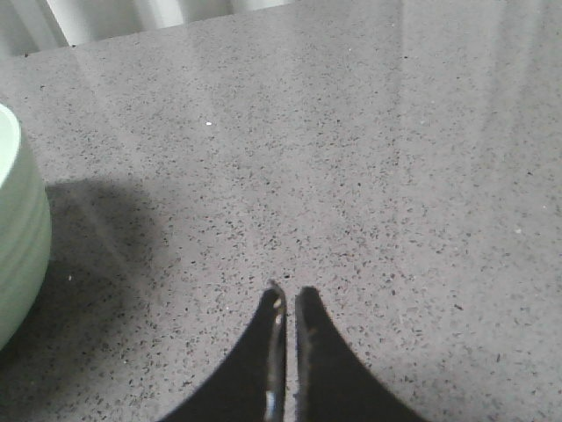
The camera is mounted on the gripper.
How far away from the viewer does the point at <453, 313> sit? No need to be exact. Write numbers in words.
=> two hundred twelve millimetres
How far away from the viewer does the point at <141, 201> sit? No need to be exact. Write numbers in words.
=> three hundred fourteen millimetres
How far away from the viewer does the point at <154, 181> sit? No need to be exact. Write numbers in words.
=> three hundred twenty-nine millimetres
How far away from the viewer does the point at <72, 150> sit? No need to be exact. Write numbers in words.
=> three hundred seventy-nine millimetres
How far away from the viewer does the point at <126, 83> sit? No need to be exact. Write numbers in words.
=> four hundred sixty-one millimetres
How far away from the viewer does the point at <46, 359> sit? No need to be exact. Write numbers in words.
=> two hundred thirty millimetres
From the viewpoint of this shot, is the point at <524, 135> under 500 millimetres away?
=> yes
